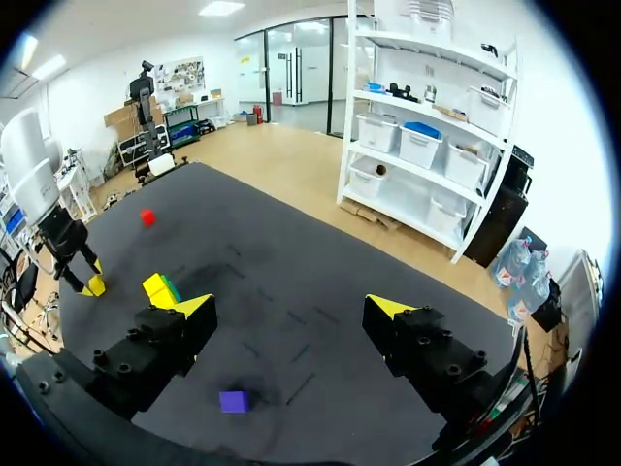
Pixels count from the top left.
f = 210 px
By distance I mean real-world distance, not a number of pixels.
Prompt: Please estimate how far the spot at x=236, y=347 lies from the spot at x=177, y=148. Tell me briefly.
Response: Estimated: 145.2 in.

Prompt: How far away does the spot at x=177, y=148 sit from the point where this was shot? Tell me briefly.
Response: Close to 115.7 in.

Prompt: I'd like the distance from the camera to the spot at x=465, y=277. Tell me briefly.
Response: Roughly 42.8 in from the viewpoint.

Prompt: Find the distance between the spot at x=193, y=251 and the camera. Tell me briefly.
Response: The depth is 15.4 in.

